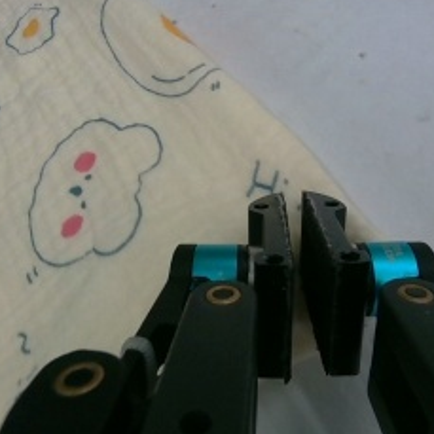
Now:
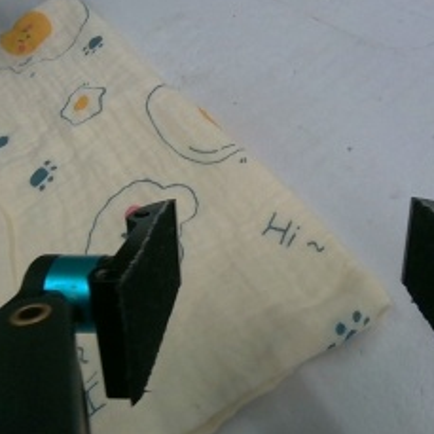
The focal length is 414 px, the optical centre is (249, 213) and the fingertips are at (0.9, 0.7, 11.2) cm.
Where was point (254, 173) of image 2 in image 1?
[230, 103]
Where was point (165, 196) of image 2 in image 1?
[123, 139]
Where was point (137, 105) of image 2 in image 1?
[91, 24]
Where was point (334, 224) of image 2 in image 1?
[339, 162]
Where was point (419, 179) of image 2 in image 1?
out of view
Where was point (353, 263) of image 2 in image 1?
[358, 220]
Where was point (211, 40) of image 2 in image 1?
out of view
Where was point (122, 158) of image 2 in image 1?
[74, 92]
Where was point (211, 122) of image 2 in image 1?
[178, 36]
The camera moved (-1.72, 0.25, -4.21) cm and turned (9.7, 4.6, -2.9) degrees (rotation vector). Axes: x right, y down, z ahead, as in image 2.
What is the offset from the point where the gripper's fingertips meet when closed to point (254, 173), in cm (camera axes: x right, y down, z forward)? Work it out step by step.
In image 1: (230, 103)
Lens distortion: small
With the camera's turn undone = (230, 103) rotated by (-9.7, -4.6, 2.9) degrees = (201, 173)
Disparity in x = 201 - 254 = -53 px
Pixels from centre = 201 - 249 = -48 px
Depth = (focal length * move right - pixels from centre * move ahead) / disparity = (414 * (-1.72) - (-48) * (-4.21)) / (-53) = (-712.08 - 202.08) / (-53) = -914.16 / (-53) = 17.2 cm
Right of the camera = (x - centre x) * depth / focal length = (254 - 249) * 17.2 / 414 = 0.2 cm
Down from the camera = (y - centre y) * depth / focal length = (173 - 213) * 17.2 / 414 = -1.7 cm
From the fingertips = (right, down, depth) - fingertips = (0.2, -1.7, 17.2) - (0.9, 0.7, 11.2) = (-0.7, -2.4, 6.0) cm
Would the fingertips close on that exact spot? no
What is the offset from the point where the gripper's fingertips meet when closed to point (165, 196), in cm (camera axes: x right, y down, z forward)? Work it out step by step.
In image 1: (123, 139)
Lens distortion: small
With the camera's turn undone = (123, 139) rotated by (-9.7, -4.6, 2.9) degrees = (90, 202)
Disparity in x = 90 - 165 = -75 px
Pixels from centre = 90 - 249 = -159 px
Depth = (focal length * move right - pixels from centre * move ahead) / disparity = (414 * (-1.72) - (-159) * (-4.21)) / (-75) = (-712.08 - 669.39) / (-75) = -1381.47 / (-75) = 18.4 cm
Right of the camera = (x - centre x) * depth / focal length = (165 - 249) * 18.4 / 414 = -3.7 cm
Down from the camera = (y - centre y) * depth / focal length = (196 - 213) * 18.4 / 414 = -0.8 cm
From the fingertips = (right, down, depth) - fingertips = (-3.7, -0.8, 18.4) - (0.9, 0.7, 11.2) = (-4.6, -1.5, 7.2) cm
Would the fingertips close on that exact spot? no
